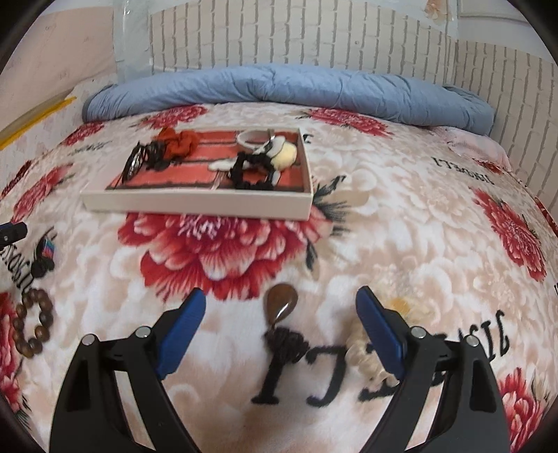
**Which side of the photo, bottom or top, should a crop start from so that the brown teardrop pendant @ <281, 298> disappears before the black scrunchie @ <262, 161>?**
bottom

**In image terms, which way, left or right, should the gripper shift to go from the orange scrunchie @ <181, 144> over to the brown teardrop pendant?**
right

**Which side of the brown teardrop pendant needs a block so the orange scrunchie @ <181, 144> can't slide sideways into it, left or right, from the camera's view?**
left

